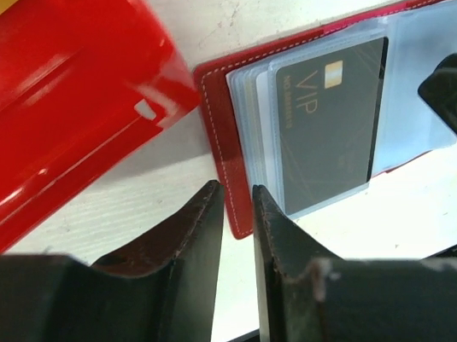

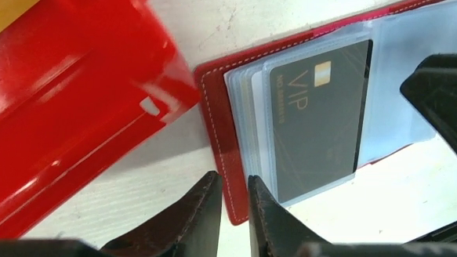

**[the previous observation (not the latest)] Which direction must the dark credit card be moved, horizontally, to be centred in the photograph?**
left

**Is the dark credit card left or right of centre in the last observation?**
right

